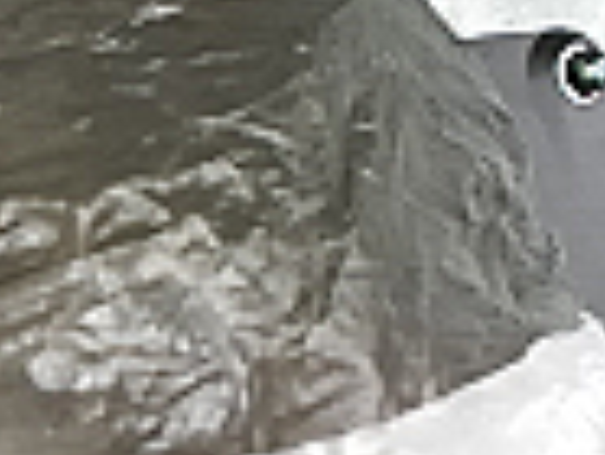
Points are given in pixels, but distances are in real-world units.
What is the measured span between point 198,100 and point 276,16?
39mm

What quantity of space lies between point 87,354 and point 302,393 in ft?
0.155

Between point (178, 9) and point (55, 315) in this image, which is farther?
point (178, 9)

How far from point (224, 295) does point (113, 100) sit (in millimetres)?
58

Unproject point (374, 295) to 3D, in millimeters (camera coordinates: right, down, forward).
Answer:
(16, 16, 144)

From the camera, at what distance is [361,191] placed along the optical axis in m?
0.155

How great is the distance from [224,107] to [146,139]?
0.022 m

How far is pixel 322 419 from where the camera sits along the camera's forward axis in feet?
0.427

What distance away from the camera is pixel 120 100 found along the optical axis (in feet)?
0.475

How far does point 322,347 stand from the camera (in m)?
0.135

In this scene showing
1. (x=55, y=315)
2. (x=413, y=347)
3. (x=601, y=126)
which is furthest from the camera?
(x=601, y=126)

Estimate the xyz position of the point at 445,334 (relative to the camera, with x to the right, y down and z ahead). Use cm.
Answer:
(3.4, 2.6, 15.1)

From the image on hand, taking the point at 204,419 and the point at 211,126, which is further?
the point at 211,126

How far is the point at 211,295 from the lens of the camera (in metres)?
0.131

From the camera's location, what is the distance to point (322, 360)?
13.4cm

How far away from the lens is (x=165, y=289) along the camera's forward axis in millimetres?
129

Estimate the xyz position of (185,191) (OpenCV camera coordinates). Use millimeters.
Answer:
(-28, -9, 138)

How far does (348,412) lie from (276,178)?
0.057 meters

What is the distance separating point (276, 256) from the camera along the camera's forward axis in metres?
0.138

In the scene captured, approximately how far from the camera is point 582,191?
22.12 inches

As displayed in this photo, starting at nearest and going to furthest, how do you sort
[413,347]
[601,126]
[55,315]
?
[55,315]
[413,347]
[601,126]

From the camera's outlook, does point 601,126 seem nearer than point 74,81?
No

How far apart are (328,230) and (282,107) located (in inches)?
1.40
